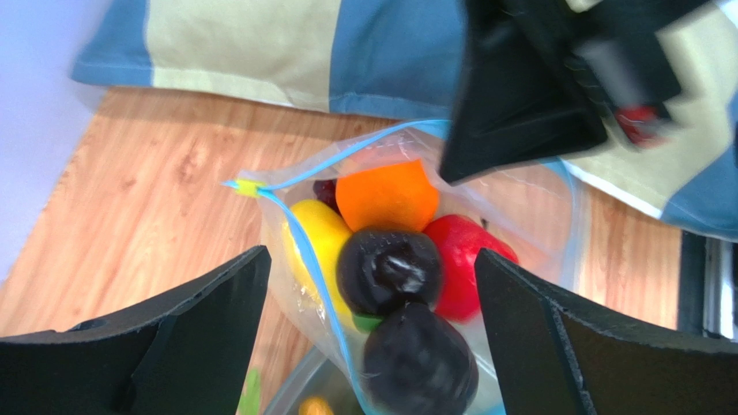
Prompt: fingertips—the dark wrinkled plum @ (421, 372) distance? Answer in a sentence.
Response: That's about 66 mm.

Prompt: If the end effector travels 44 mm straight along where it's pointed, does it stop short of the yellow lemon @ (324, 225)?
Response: Yes.

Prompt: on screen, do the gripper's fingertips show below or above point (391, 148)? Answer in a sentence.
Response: In the image, the gripper's fingertips are below point (391, 148).

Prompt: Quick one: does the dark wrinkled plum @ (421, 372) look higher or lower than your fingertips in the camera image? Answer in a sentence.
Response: The dark wrinkled plum @ (421, 372) is lower in the camera image.

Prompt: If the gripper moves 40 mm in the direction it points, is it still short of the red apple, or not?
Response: Yes.

